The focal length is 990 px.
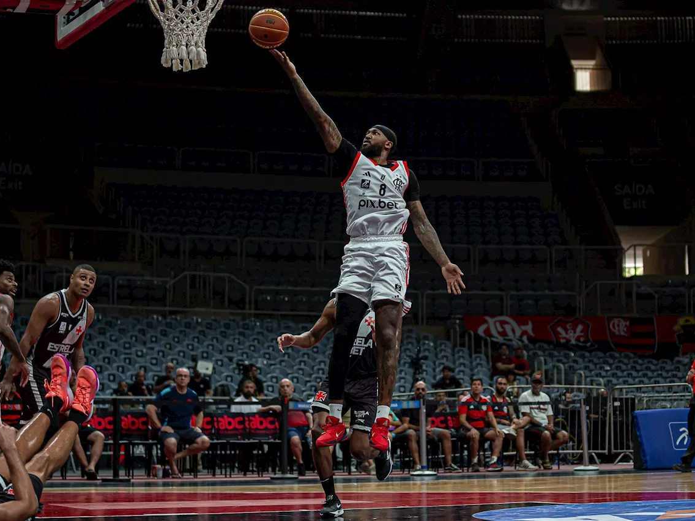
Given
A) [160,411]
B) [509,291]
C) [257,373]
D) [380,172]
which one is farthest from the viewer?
[509,291]

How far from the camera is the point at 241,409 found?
15.2 metres

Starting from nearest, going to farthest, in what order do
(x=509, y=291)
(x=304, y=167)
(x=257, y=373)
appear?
1. (x=257, y=373)
2. (x=509, y=291)
3. (x=304, y=167)

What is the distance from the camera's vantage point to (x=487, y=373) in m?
20.8

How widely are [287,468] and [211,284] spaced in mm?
9365

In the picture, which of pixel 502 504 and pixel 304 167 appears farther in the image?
pixel 304 167

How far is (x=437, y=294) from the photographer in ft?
81.7

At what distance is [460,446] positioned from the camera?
1602cm

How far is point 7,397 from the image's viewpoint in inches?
359

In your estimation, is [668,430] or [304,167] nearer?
[668,430]

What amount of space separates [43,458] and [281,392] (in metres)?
8.70

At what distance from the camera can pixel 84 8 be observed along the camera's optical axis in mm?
13857

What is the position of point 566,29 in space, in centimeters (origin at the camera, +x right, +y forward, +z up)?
(745, 3368, 787)

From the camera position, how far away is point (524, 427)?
637 inches

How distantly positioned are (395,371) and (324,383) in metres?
0.62

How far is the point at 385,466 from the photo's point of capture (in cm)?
617

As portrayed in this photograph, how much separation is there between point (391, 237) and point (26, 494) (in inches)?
107

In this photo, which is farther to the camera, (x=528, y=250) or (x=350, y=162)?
(x=528, y=250)

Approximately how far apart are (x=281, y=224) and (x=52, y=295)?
60.4 ft

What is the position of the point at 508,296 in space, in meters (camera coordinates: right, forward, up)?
(3.91, 24.06, -0.88)

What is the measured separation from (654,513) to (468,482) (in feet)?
19.3

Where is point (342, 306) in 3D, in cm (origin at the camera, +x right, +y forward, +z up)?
(-3, 641, -29)

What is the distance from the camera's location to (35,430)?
6.44m
